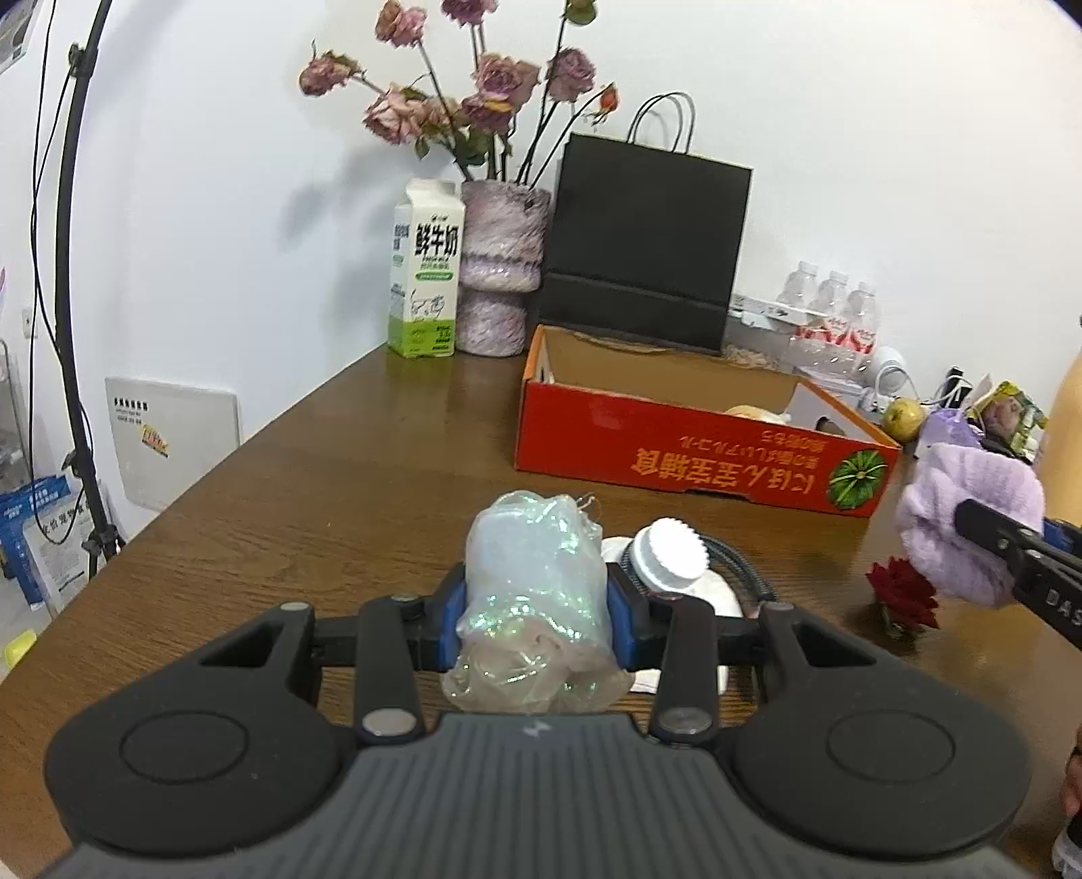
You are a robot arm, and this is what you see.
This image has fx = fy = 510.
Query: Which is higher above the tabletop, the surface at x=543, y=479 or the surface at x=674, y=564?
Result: surface at x=674, y=564
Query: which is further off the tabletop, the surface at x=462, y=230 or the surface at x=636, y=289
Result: surface at x=462, y=230
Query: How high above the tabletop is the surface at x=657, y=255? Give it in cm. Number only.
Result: 17.5
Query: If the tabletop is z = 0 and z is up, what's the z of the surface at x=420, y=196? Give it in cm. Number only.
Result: 21.3
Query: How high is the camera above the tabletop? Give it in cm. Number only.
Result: 17.2
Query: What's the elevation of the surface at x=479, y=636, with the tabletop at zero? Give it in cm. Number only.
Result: 9.0
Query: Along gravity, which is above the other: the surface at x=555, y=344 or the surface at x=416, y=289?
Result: surface at x=416, y=289
